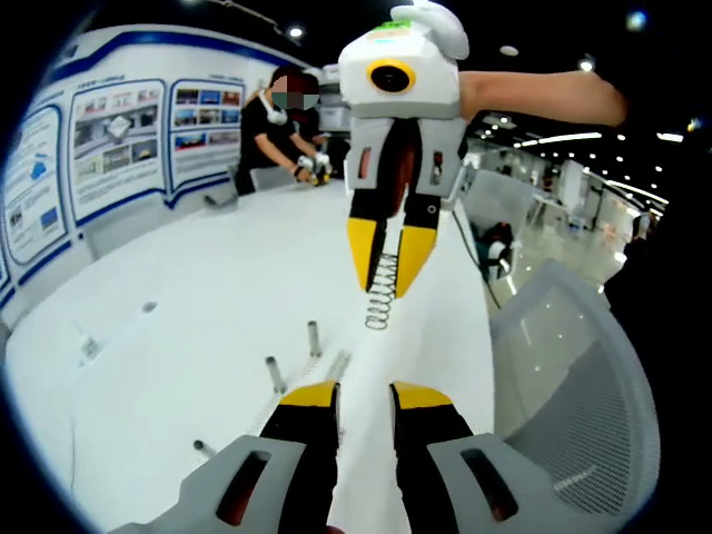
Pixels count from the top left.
how far away is the point at 220,97 from the camera in this shot
Tell me briefly.
Depth: 1.594 m.
Tell me the distance from the viewpoint to the point at 425,96. Tell me briefly.
0.107 m from the camera.
Distance of the point at 317,186 from camera < 3 m? Reply YES or NO.
YES
Tell me the distance from the camera to the point at 382,246. Answer in a sentence.
I'd estimate 0.160 m.
